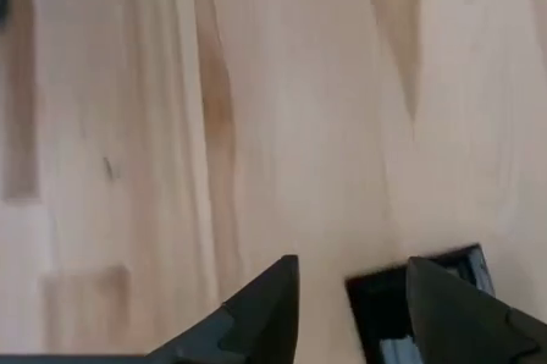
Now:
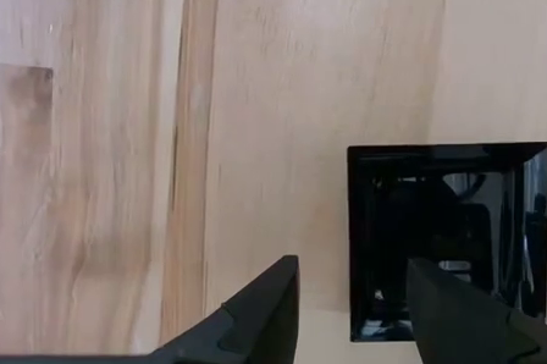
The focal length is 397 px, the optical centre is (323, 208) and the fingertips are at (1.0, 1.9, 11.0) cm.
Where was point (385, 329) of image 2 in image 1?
out of view
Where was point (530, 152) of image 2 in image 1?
[467, 255]
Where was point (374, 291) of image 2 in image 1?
out of view
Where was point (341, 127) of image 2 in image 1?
[334, 259]
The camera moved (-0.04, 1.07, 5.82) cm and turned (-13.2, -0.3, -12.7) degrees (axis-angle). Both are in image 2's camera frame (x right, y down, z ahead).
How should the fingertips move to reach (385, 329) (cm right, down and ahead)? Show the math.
In image 1: out of view, so can't triangulate
Estimated depth: about 13.3 cm
Right of the camera = (x - centre x) * depth / focal length = (385 - 323) * 13.3 / 397 = 2.1 cm
Down from the camera = (y - centre y) * depth / focal length = (329 - 208) * 13.3 / 397 = 4.1 cm
From the fingertips = (right, down, depth) - fingertips = (2.1, 4.1, 13.3) - (1.0, 1.9, 11.0) = (1.1, 2.2, 2.3) cm
Between the fingers? no
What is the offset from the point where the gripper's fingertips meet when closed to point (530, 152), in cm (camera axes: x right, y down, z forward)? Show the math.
In image 1: (467, 255)
Lens distortion: small
Without the rotation = (467, 255) rotated by (13.2, 0.3, 12.7) degrees = (464, 195)
Shift in x = 464 - 530 = -66 px
Pixels from centre = 464 - 323 = 141 px
Depth = (focal length * move right - pixels from centre * move ahead) / shift = (397 * (-0.04) - 141 * 5.82) / (-66) = (-15.88 - 820.62) / (-66) = -836.5 / (-66) = 12.7 cm
Right of the camera = (x - centre x) * depth / focal length = (530 - 323) * 12.7 / 397 = 6.6 cm
Down from the camera = (y - centre y) * depth / focal length = (152 - 208) * 12.7 / 397 = -1.8 cm
From the fingertips = (right, down, depth) - fingertips = (6.6, -1.8, 12.7) - (1.0, 1.9, 11.0) = (5.6, -3.7, 1.7) cm
Between the fingers? no
